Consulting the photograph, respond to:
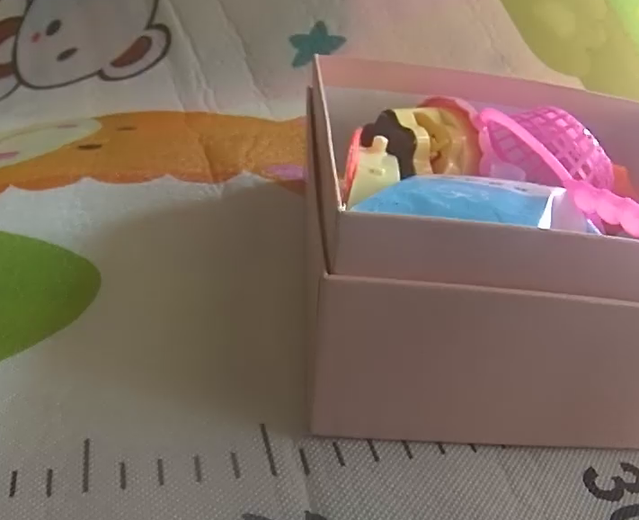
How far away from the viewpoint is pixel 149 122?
1.485ft

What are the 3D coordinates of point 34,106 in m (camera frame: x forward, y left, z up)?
(0.540, 0.241, 0.141)

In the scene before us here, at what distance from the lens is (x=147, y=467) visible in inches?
6.56

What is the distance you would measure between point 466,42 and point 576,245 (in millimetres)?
373

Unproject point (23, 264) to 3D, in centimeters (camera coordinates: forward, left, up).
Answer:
(25.6, 12.0, 0.1)

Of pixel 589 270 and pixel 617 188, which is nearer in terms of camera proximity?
pixel 589 270

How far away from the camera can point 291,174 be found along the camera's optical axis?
1.163ft

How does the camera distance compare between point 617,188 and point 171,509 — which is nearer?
point 171,509

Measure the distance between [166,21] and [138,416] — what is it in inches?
18.25

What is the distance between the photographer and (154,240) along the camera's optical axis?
280 millimetres

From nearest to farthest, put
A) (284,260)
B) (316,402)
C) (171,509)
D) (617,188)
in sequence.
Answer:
(171,509) → (316,402) → (284,260) → (617,188)

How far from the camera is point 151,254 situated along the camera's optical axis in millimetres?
270

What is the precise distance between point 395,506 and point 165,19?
50.8cm

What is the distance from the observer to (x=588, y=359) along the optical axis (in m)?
0.171

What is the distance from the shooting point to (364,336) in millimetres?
166

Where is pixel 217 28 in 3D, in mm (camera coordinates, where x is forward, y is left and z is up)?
(544, 80, 199)

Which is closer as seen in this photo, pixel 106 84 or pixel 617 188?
pixel 617 188

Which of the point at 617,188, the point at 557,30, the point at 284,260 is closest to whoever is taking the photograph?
the point at 284,260

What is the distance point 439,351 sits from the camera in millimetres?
169

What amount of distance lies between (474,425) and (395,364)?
0.108 feet

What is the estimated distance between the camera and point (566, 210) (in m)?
0.216

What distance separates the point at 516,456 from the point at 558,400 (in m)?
0.021

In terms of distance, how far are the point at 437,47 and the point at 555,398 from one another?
375 millimetres
